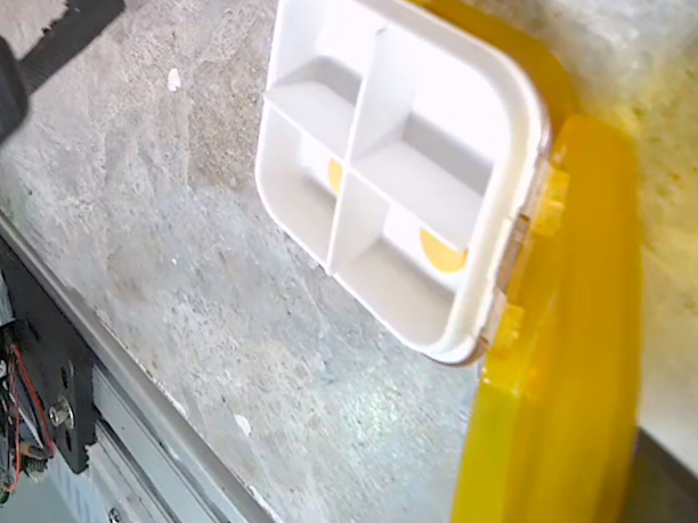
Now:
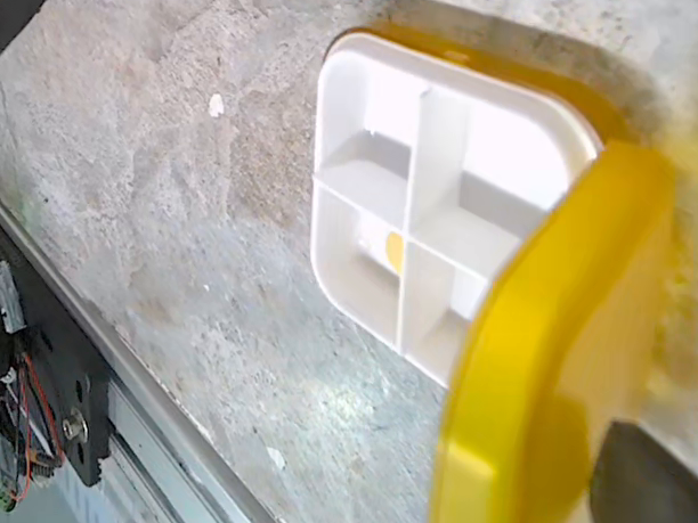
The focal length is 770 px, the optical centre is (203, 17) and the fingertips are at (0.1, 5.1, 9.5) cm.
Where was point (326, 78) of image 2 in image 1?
[284, 13]
